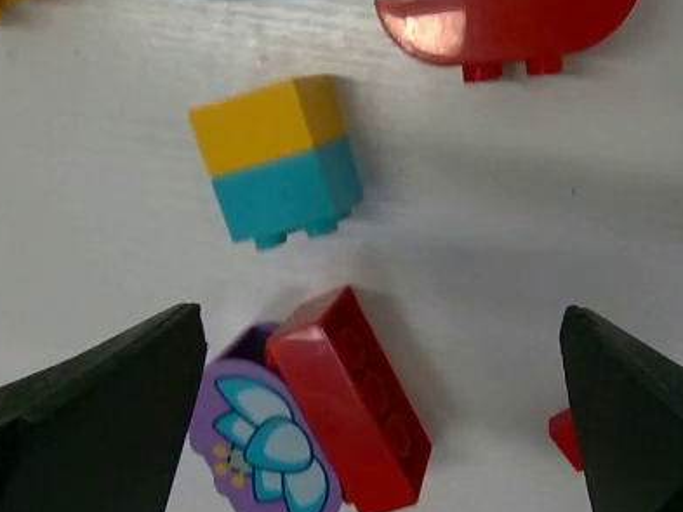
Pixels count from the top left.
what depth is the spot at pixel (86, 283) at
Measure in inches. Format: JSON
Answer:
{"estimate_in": 9.7}
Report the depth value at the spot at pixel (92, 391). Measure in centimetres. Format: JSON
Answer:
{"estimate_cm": 10.3}
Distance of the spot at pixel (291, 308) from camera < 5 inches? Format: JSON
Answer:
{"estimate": false}
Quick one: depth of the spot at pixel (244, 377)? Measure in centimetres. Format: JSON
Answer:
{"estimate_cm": 20.4}
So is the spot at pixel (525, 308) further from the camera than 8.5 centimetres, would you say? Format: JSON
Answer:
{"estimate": true}
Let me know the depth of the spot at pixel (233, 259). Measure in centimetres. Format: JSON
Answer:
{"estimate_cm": 22.9}
